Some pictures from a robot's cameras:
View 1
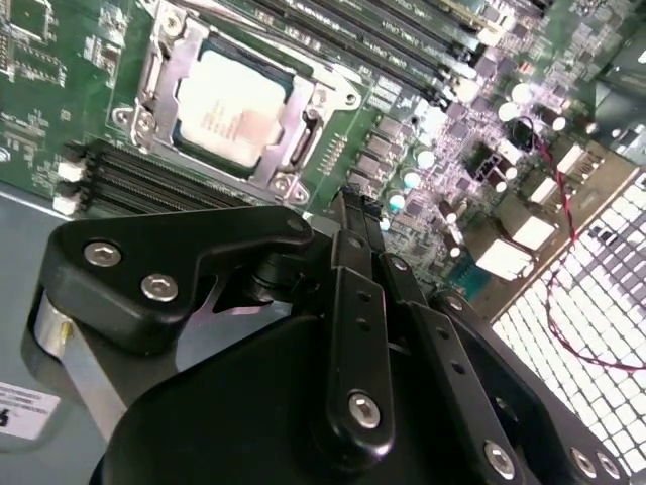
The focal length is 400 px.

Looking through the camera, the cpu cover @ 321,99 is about 18.1 cm away.
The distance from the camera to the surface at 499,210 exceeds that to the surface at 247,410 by 14.8 cm.
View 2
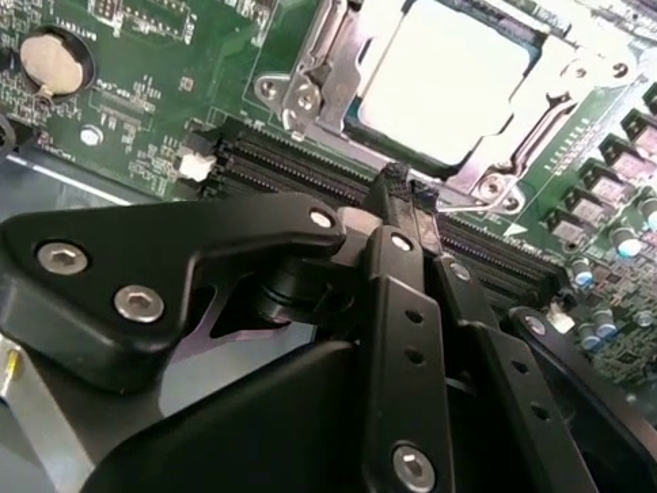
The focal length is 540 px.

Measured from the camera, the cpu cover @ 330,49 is 16.1 cm away.
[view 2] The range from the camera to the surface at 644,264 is 20.2 cm.
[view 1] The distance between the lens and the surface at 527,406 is 8.9 cm.
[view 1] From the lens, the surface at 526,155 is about 19.6 cm away.
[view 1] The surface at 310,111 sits 18.5 cm from the camera.
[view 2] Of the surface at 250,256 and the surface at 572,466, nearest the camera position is the surface at 572,466.
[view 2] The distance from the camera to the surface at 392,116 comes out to 16.9 cm.
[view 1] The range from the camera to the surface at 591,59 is 17.4 cm.
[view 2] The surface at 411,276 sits 10.8 cm from the camera.
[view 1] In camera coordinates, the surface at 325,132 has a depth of 19.4 cm.
